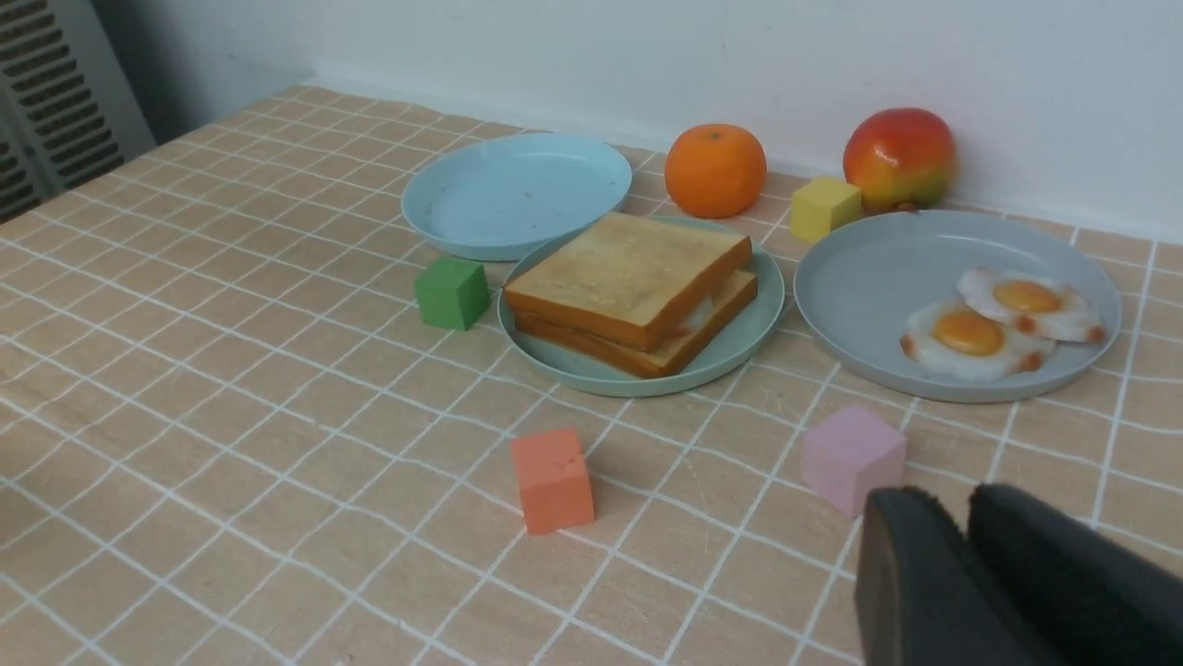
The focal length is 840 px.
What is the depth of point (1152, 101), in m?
0.540
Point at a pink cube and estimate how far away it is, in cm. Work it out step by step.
Position in the image: (851, 457)
Endpoints: (810, 489), (892, 427)
Span in pixels = sqrt((892 - 810)^2 + (489 - 427)^2) = 103 px
Actual span: about 5.0 cm
Distance = focal length * actual span / span in pixels = 840 * 5.0 / 103 = 40.8 cm
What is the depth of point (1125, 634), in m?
0.081
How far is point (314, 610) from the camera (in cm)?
39.7
